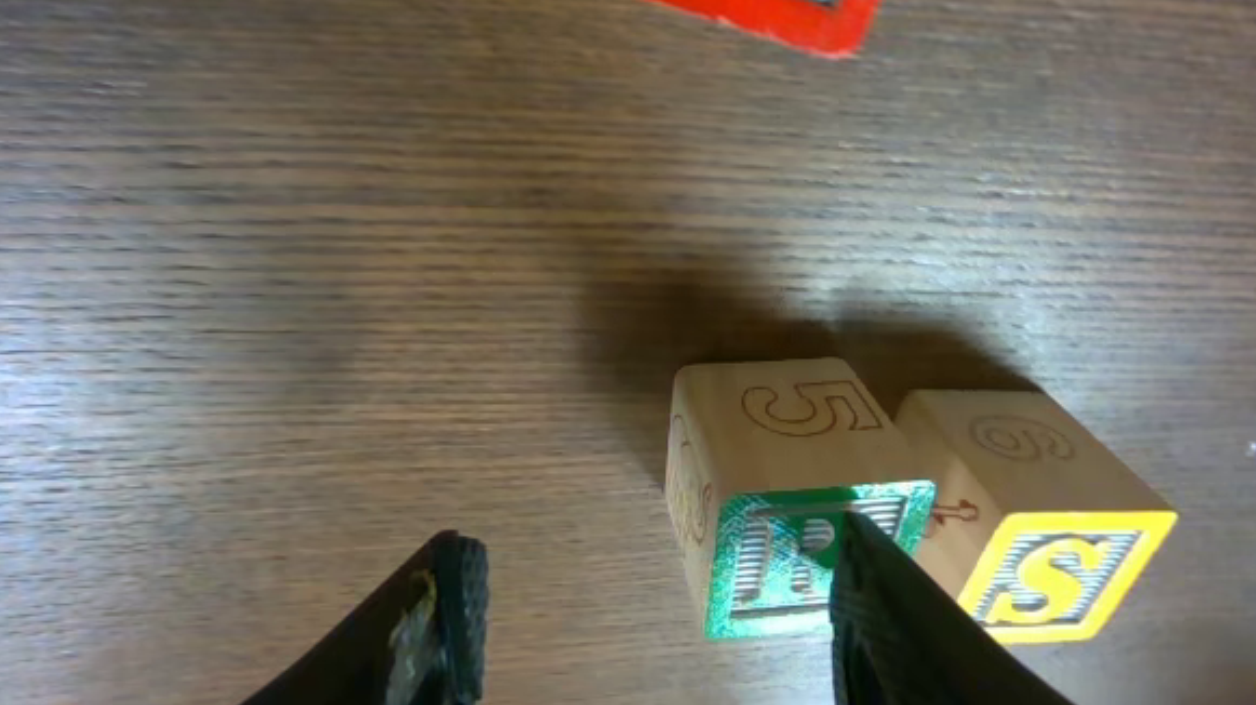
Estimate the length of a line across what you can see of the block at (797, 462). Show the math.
Actual span ~ 4.0 cm
Edges: (791, 362), (809, 627)
Span in pixels = sqrt((809 - 791)**2 + (627 - 362)**2) = 266 px
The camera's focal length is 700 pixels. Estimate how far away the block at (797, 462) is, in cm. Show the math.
Depth = focal length * actual span / span in pixels = 700 * 4.0 / 266 = 10.5 cm
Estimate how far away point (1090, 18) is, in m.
0.096
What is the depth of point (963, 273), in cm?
11.4
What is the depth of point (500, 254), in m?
0.102
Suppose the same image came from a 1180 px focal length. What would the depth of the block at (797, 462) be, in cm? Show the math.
Depth = focal length * actual span / span in pixels = 1180 * 4.0 / 266 = 17.7 cm
